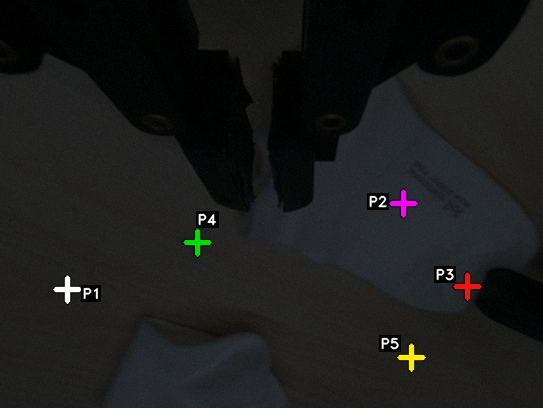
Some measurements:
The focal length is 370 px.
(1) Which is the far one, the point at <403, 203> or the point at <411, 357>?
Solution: The point at <411, 357>
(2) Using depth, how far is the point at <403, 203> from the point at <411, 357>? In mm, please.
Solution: 133mm
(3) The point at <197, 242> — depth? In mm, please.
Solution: 175mm
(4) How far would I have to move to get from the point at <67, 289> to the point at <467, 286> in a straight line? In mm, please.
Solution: 208mm
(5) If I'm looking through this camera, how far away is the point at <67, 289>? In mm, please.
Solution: 182mm
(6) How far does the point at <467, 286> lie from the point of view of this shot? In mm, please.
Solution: 200mm
